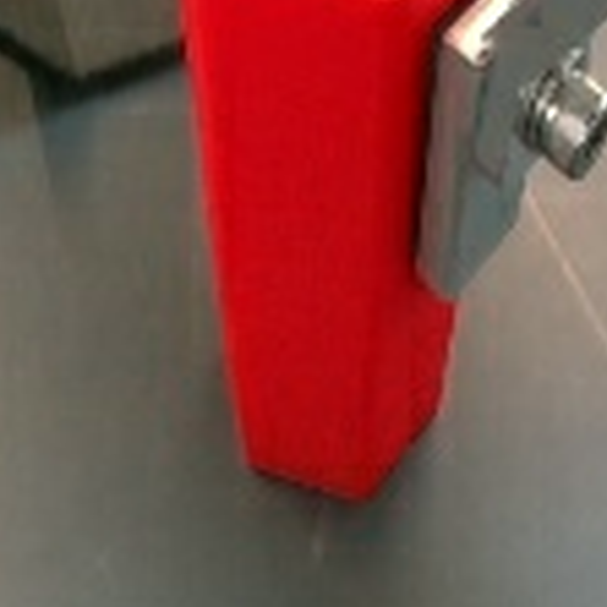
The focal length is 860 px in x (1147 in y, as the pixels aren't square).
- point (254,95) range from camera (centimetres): 12.2
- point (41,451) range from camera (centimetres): 18.9
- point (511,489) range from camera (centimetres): 18.1
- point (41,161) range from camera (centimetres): 22.9
